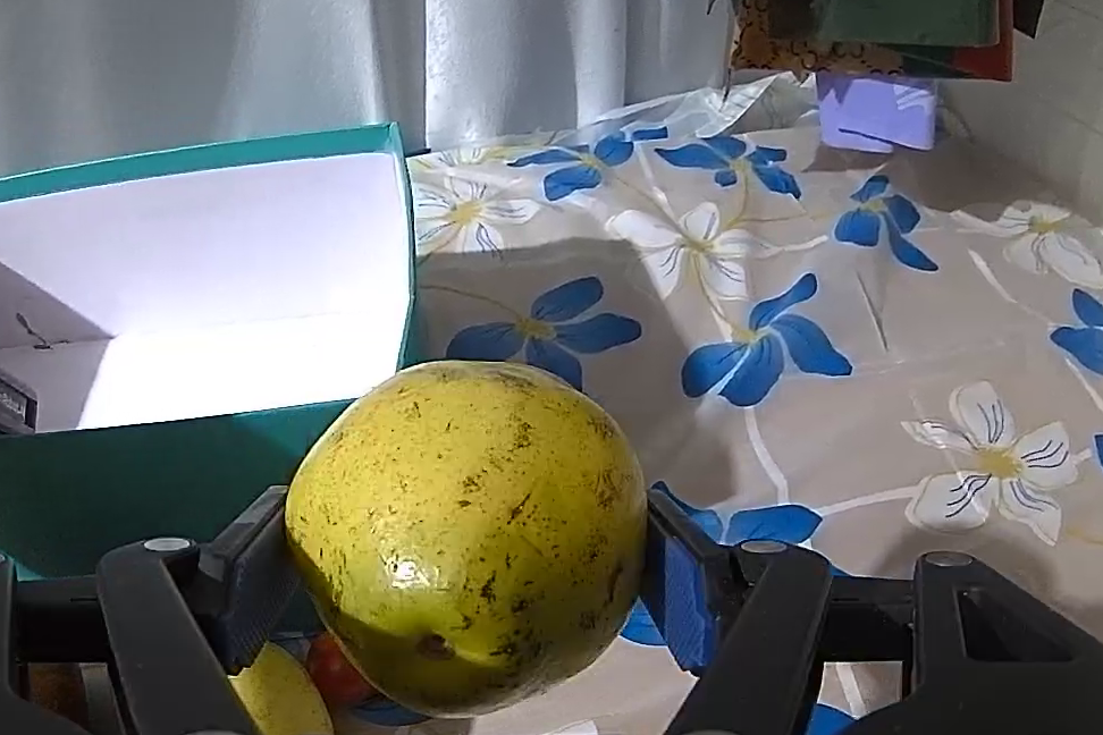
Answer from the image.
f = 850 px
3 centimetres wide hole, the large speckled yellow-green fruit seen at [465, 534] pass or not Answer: No
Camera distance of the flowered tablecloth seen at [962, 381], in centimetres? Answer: About 37.5 centimetres
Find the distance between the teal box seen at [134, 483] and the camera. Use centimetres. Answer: About 24.6 centimetres
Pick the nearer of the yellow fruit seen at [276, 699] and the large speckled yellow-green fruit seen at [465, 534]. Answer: The large speckled yellow-green fruit
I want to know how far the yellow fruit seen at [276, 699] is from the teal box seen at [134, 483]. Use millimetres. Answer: About 79 millimetres
